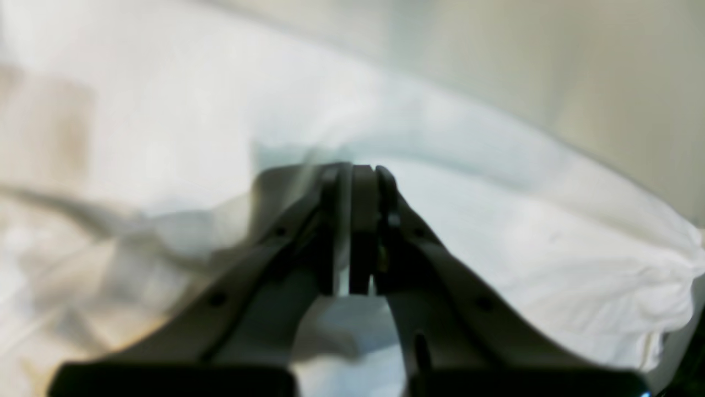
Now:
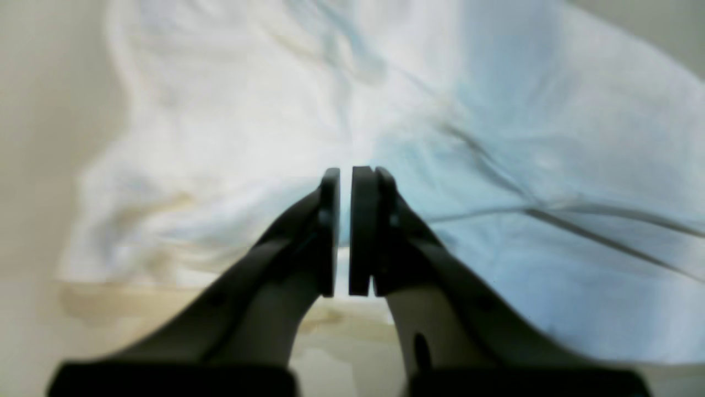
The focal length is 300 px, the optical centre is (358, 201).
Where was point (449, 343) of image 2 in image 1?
on the gripper
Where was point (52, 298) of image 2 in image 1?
out of view
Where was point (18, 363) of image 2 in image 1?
out of view
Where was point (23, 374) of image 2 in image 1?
out of view
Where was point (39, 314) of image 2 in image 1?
out of view
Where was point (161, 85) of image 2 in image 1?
out of view
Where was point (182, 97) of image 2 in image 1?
out of view
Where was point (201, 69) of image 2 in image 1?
out of view
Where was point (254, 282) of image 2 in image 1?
on the gripper
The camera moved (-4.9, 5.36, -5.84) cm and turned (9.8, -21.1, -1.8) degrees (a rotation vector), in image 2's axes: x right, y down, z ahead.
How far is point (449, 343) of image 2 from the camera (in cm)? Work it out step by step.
Match in image 1: it moves with the camera, so can't triangulate
Depth by eye ≈ 6.3 cm
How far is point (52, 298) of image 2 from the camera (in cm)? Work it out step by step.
Match in image 1: out of view, so can't triangulate
Depth by eye ≈ 16.4 cm
